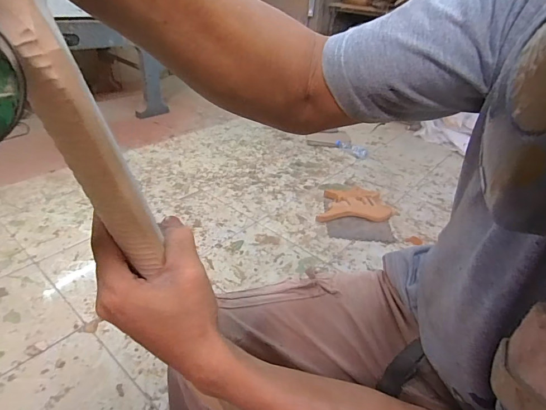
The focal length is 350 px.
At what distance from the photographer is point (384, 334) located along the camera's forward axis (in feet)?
1.593

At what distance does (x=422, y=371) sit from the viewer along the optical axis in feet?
1.382

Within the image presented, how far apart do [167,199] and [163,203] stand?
3.0cm

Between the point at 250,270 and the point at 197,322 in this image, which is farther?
the point at 250,270

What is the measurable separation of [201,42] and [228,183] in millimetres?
1674

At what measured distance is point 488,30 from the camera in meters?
0.223

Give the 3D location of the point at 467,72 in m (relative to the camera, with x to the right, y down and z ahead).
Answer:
(0.129, -0.088, 0.235)

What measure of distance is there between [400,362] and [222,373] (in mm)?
269

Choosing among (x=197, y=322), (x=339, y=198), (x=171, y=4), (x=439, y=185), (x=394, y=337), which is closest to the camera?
(x=171, y=4)

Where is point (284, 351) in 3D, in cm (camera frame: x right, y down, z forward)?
(1.7, 21.9, 52.6)

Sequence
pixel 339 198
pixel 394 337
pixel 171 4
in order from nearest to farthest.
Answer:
pixel 171 4
pixel 394 337
pixel 339 198

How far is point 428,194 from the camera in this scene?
1.938 metres

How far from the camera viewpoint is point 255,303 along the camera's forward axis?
0.572m

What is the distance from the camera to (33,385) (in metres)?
0.955

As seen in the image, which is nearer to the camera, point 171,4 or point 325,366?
point 171,4

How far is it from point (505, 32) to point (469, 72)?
0.092 feet

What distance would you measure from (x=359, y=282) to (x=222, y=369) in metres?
0.340

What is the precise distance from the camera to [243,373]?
270 mm

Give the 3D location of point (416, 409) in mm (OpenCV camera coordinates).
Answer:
(135, 192, 330)

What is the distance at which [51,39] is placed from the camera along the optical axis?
171mm

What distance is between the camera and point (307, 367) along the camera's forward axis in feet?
1.680

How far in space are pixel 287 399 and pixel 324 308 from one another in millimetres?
275

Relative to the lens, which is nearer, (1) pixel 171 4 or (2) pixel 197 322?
(1) pixel 171 4
